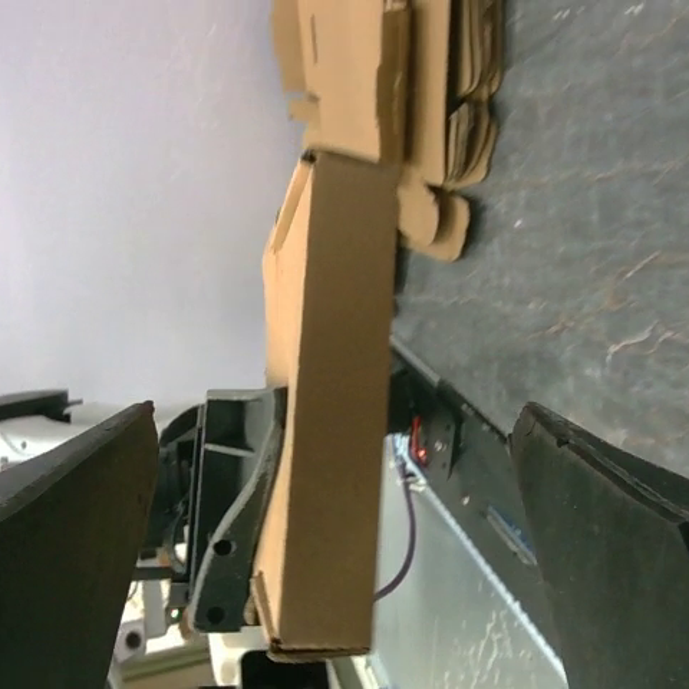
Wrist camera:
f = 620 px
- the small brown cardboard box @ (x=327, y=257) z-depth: 172 millimeters
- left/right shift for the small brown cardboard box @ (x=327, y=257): Left: 2 millimeters
